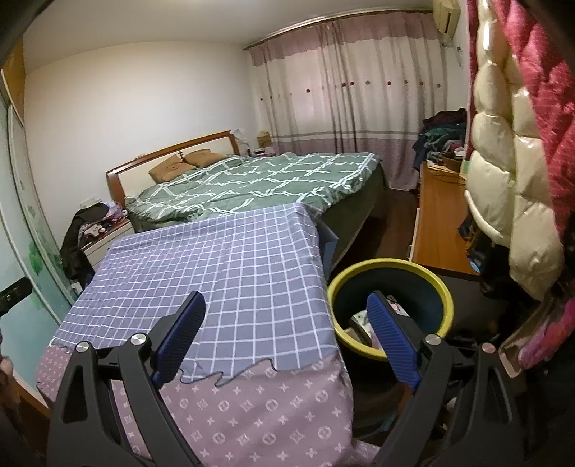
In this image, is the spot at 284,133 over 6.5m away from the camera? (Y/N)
N.
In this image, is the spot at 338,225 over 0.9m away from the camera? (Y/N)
Y.
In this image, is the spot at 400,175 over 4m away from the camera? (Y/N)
N.
